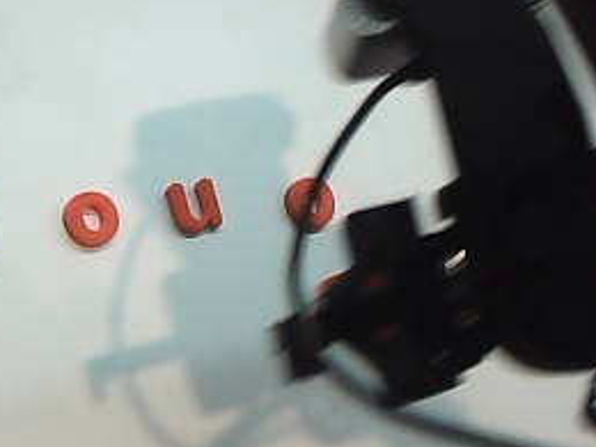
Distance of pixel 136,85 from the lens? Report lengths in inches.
Approximately 19.1in.
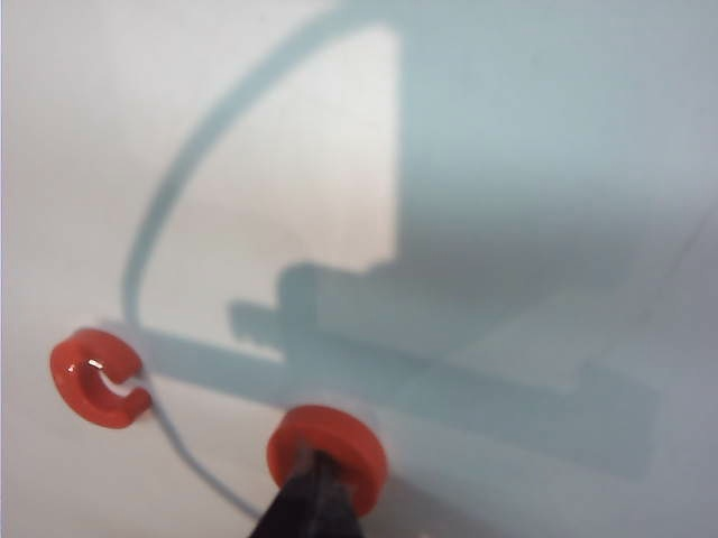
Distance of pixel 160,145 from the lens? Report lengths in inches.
Approximately 3.2in.
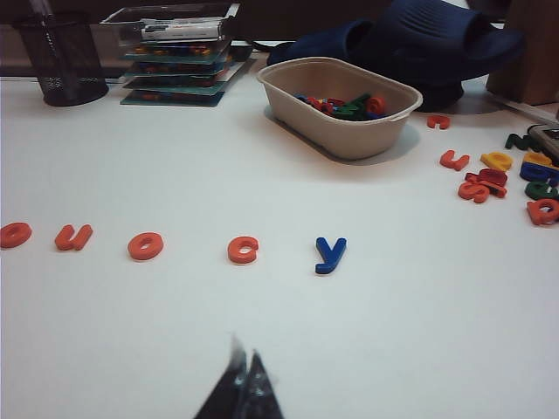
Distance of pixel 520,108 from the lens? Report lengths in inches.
Approximately 18.3in.
